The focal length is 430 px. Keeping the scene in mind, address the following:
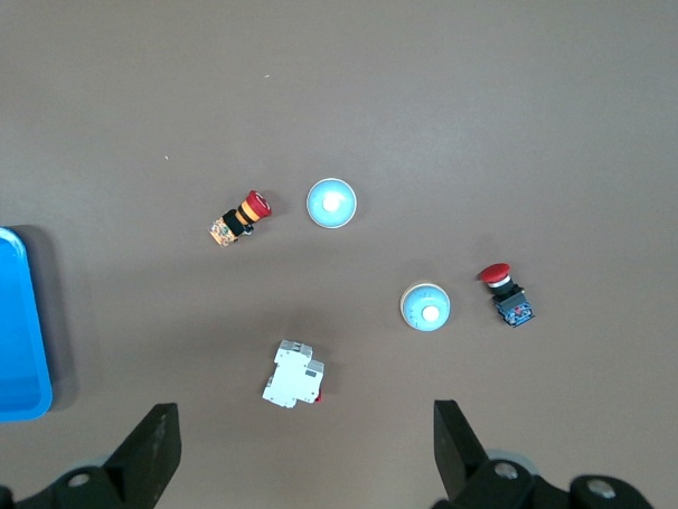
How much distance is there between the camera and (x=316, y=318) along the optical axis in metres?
0.59

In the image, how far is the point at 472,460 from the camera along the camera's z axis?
11.4cm

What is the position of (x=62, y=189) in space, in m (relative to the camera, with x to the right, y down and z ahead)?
(-0.368, -0.086, 0.567)

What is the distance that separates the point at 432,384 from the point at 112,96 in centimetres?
57.0

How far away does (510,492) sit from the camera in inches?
3.83

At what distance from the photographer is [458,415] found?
13.6 centimetres

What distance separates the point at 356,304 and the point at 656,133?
0.44 metres

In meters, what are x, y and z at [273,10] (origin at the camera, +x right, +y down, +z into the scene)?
(-0.082, -0.304, 0.533)

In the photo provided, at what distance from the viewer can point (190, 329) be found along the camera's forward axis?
0.59 meters

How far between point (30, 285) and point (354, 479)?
510 millimetres

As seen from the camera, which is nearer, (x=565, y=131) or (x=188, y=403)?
(x=565, y=131)

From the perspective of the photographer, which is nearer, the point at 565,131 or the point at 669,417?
the point at 565,131

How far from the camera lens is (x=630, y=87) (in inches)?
21.19

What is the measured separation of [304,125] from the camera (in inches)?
21.72

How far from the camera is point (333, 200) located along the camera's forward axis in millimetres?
527

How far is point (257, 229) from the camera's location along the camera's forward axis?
0.57 meters

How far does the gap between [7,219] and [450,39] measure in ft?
2.05

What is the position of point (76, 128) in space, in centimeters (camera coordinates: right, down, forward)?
(-34.2, -16.5, 55.6)

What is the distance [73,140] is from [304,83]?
1.024 feet

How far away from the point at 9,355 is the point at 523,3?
32.40 inches

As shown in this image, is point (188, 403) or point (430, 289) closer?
point (430, 289)
